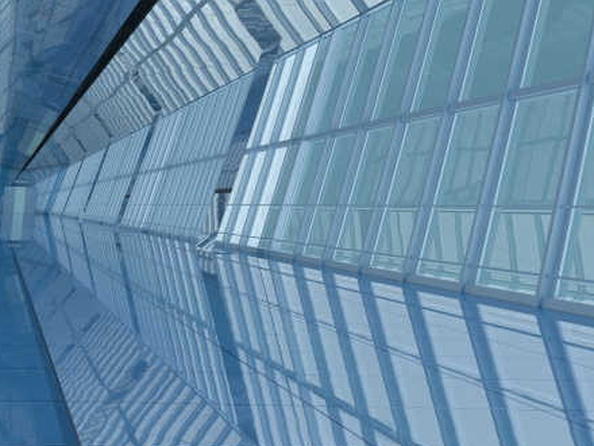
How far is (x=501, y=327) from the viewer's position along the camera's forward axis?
9696 millimetres

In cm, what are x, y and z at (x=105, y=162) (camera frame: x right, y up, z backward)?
(-983, 290, -6156)

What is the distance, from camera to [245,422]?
4.81m

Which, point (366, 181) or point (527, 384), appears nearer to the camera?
point (527, 384)

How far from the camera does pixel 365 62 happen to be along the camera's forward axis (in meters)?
38.8

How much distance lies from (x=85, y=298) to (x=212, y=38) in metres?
12.5

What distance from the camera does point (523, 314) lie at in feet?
37.0

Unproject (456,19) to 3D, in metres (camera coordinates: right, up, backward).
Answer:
(5.14, 6.16, -36.89)

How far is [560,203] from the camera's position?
12.4 metres

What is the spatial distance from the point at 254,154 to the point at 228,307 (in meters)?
14.2

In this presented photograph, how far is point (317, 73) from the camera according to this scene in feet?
138

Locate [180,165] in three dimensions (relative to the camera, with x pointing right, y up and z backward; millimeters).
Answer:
(-3936, 1844, -40580)

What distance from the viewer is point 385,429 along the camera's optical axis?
15.9 feet

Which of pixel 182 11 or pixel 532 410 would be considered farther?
pixel 182 11

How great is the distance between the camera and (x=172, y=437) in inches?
174

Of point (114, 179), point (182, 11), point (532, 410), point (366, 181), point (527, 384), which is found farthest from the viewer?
point (114, 179)

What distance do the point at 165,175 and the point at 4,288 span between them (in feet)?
106

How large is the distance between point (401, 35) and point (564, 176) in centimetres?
2607

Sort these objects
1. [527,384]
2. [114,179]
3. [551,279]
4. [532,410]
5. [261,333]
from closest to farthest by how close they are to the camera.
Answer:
[532,410] → [527,384] → [261,333] → [551,279] → [114,179]

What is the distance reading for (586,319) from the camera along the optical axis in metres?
11.0

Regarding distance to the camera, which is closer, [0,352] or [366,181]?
[0,352]

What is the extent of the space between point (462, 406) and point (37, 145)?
55.8 metres

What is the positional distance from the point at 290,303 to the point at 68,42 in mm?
12377
